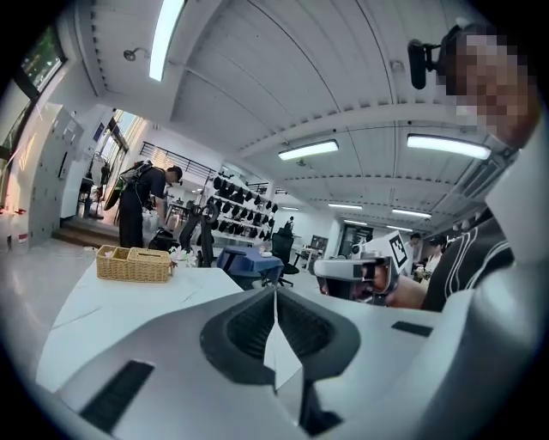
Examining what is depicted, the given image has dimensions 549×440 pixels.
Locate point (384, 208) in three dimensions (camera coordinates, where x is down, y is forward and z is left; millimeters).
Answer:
(-518, 3786, -3985)

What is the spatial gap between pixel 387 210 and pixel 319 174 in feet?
9.735

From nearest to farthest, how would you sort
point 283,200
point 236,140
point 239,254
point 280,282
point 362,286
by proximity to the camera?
point 362,286 < point 239,254 < point 280,282 < point 236,140 < point 283,200

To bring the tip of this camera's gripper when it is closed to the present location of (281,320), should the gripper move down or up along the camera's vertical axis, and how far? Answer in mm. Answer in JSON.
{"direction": "down", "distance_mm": 30}

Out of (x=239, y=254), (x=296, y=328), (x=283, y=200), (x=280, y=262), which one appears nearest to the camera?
(x=296, y=328)

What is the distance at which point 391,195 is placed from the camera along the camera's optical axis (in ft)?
10.045

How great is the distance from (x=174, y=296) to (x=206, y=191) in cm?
283.3

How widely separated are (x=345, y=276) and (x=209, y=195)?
2.902 meters

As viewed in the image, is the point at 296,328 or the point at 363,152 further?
the point at 363,152

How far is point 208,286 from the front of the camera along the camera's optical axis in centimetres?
54.1

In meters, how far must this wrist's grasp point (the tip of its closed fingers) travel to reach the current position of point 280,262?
1.941

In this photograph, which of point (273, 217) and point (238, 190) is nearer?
point (238, 190)

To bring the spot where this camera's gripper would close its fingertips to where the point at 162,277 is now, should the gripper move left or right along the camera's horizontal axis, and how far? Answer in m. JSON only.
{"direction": "left", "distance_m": 0.477}

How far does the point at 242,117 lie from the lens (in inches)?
79.60

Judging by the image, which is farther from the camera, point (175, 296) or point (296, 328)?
point (175, 296)

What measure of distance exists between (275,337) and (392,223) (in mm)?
6302

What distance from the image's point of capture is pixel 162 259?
0.439 m

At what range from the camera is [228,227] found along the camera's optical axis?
3.010 metres

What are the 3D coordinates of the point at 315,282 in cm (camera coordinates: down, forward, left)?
(154.6, 310.2, -108.2)

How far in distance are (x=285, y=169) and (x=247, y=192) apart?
148.0 cm

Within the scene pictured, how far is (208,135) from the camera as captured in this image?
2.757 m

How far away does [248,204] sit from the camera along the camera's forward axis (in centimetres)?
336.1

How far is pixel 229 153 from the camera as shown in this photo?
3240 millimetres

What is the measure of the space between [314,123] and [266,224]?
9.309 feet

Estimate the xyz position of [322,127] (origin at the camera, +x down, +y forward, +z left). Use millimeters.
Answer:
(-1490, 1683, -772)

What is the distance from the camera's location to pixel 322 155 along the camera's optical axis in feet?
8.631

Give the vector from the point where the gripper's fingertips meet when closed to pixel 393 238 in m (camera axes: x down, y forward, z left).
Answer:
(-0.027, 0.061, -0.193)
